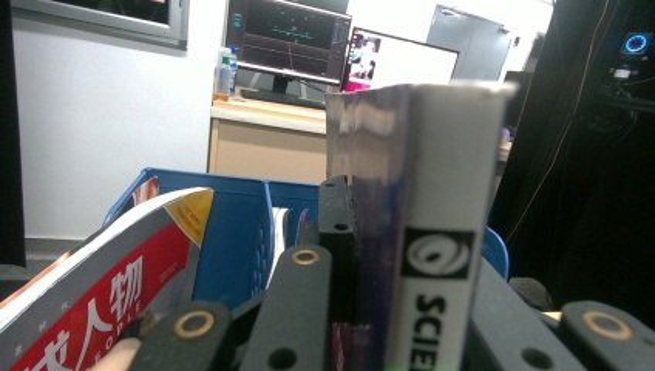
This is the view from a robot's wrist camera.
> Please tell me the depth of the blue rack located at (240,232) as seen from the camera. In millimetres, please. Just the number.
265
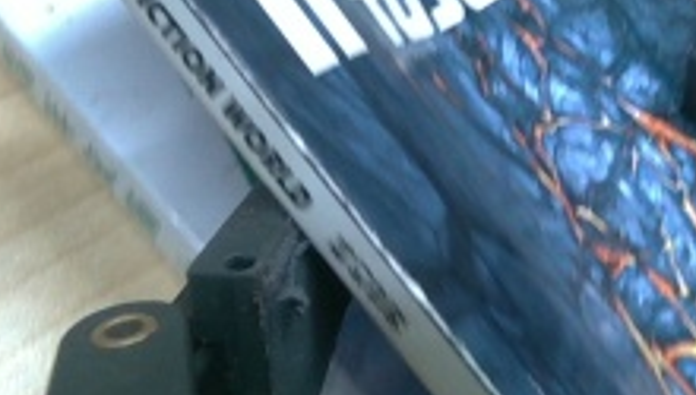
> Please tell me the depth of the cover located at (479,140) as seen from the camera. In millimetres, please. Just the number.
139
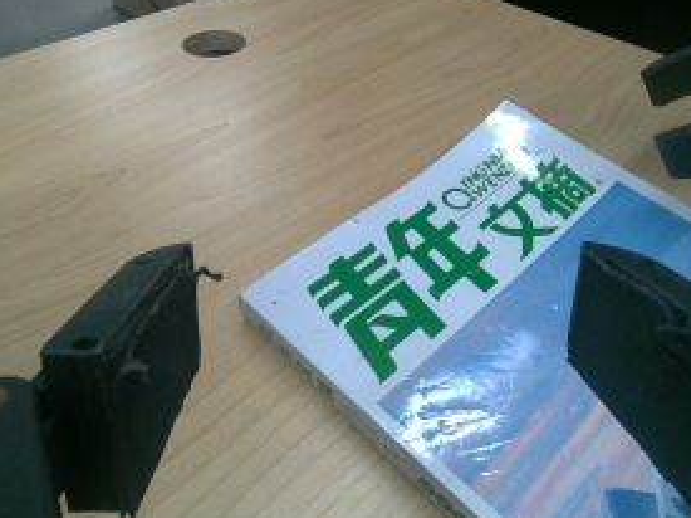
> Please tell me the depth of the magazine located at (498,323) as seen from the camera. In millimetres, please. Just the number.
214
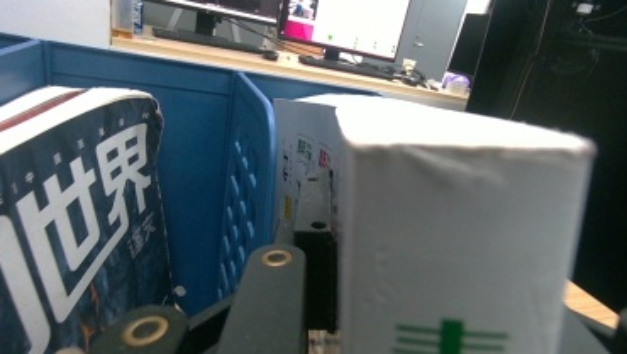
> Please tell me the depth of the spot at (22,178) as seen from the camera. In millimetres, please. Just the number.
94
